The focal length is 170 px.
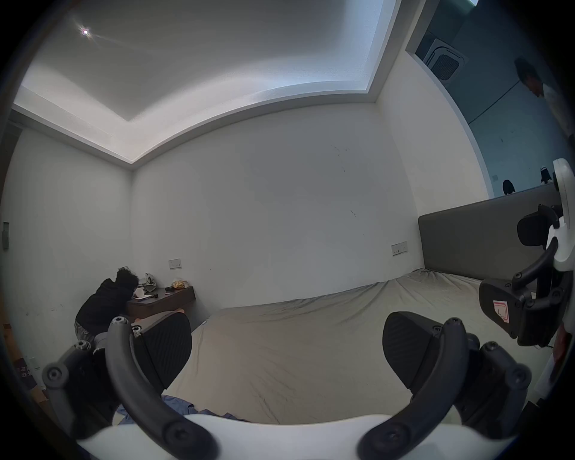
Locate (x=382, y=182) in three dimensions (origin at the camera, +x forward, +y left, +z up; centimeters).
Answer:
(138.7, -87.8, 44.9)

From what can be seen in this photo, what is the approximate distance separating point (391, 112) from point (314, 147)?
93.6 centimetres

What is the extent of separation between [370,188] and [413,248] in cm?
71.0

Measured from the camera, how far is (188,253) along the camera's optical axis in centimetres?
149.2

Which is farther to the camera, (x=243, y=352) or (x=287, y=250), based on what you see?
(x=287, y=250)

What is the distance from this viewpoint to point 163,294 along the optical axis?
1.171 metres

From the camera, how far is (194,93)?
59.11 inches

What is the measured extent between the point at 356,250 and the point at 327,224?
0.338 m

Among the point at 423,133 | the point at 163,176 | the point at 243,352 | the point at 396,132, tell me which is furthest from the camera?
the point at 163,176

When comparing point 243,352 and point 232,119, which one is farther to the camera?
point 232,119

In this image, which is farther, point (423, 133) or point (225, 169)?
point (225, 169)

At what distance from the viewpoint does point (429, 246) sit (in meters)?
1.171

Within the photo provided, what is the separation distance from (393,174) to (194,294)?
2.282 meters

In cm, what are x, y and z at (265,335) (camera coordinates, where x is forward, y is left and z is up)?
(86.2, 12.9, -61.0)

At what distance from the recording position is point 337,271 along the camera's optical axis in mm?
1376

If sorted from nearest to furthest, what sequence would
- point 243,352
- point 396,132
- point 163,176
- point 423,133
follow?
point 243,352 < point 423,133 < point 396,132 < point 163,176

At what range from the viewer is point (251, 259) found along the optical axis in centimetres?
143.6

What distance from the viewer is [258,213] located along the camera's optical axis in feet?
4.765

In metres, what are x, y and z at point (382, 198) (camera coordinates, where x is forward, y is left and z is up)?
(1.380, -0.863, 0.297)

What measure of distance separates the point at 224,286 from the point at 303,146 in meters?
1.493

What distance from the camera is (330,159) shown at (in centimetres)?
143.6

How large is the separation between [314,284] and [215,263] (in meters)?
0.908

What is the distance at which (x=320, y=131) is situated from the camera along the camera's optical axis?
1459mm
